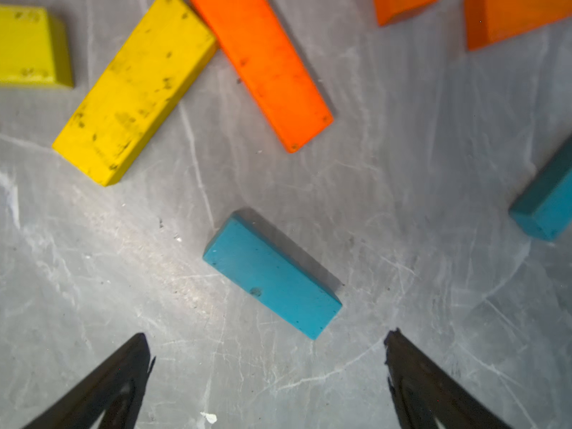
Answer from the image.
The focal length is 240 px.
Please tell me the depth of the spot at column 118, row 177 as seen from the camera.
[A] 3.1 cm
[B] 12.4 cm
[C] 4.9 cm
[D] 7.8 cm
[B] 12.4 cm

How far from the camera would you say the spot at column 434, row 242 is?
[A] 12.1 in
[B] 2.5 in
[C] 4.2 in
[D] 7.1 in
[D] 7.1 in

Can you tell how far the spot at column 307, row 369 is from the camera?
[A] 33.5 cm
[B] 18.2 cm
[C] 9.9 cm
[B] 18.2 cm

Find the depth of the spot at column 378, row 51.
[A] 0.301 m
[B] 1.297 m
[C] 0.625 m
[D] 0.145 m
[D] 0.145 m

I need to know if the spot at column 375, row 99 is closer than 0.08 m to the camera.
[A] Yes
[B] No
[B] No

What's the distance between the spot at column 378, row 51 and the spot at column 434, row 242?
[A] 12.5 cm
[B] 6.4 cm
[A] 12.5 cm

